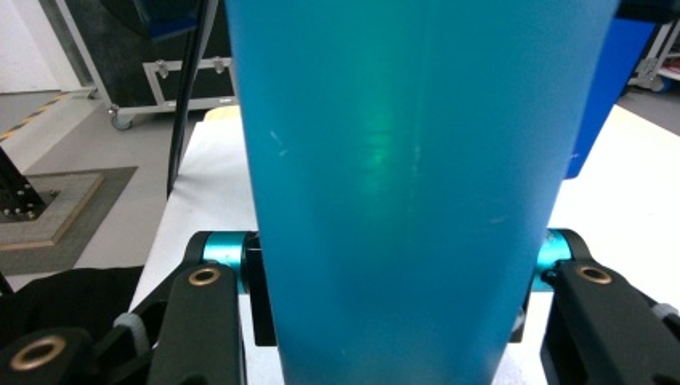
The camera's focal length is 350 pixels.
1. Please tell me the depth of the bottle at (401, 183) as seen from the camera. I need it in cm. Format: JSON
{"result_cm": 4.6}
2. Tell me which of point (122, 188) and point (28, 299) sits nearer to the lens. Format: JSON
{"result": "point (28, 299)"}
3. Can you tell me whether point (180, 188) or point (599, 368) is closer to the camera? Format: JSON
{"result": "point (599, 368)"}
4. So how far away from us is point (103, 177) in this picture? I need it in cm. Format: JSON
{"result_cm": 159.4}
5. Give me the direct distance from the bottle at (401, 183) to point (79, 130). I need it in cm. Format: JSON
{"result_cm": 250.0}
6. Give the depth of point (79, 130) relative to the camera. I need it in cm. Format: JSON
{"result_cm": 200.4}
